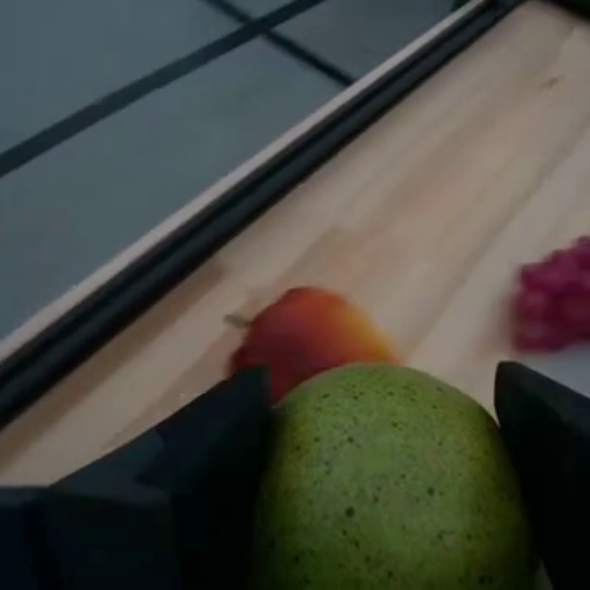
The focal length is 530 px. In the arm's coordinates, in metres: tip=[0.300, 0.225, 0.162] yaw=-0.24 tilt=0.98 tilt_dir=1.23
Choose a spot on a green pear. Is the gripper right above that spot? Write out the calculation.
Green pear: pixel (385, 476)
Where the gripper would land: (390, 393)
Error right in the image ≈ -0.005 m
Error up in the image ≈ -0.022 m
Image right, in the arm's axes = (cos(yaw), sin(yaw)) = (cos(-0.24), sin(-0.24)) = (0.971, -0.238)
Image up, in the arm's axes = (-sin(yaw), cos(yaw)) = (0.238, 0.971)
Move = error right · image right + error up · image up = -0.005 · (0.971, -0.238) + (-0.022) · (0.238, 0.971) = (-0.010, -0.020) m
New position = tip + move = (0.300, 0.225) + (-0.010, -0.020) = (0.290, 0.205) m
Distance to move = √((-0.010)² + (-0.020)²) = 0.022 m
Lined up (within 0.02 m)? 0.022 ≥ 0.02, so no
